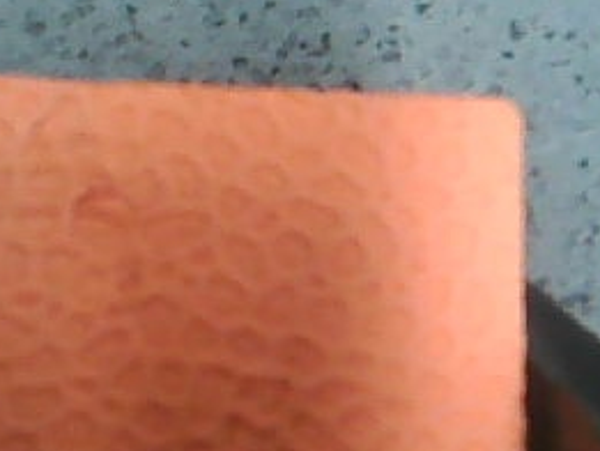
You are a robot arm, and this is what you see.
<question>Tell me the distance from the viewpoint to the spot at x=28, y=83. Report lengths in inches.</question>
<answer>around 3.9 in</answer>
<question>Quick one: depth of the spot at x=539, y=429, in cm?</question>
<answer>around 9.6 cm</answer>
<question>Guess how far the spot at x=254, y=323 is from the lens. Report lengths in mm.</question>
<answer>around 96 mm</answer>
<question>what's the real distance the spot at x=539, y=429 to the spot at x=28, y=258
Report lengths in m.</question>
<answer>around 0.044 m</answer>
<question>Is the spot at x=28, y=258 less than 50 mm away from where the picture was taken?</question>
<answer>no</answer>
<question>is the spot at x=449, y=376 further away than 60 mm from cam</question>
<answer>yes</answer>
